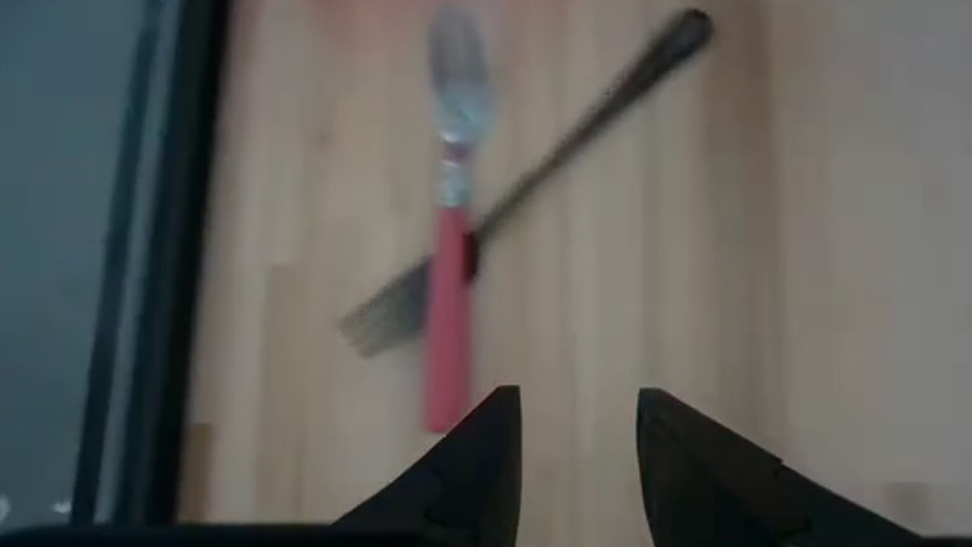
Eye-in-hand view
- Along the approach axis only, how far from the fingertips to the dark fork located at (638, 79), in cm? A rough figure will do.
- about 19 cm
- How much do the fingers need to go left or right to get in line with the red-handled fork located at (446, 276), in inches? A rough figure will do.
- 2 in to the left
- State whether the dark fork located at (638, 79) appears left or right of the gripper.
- right
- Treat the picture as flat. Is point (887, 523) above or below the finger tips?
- below
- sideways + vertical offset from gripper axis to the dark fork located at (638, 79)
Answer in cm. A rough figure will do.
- 3 cm to the right, then 6 cm up
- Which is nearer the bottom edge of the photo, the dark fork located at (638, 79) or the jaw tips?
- the jaw tips
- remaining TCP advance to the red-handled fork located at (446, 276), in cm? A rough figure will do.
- about 15 cm
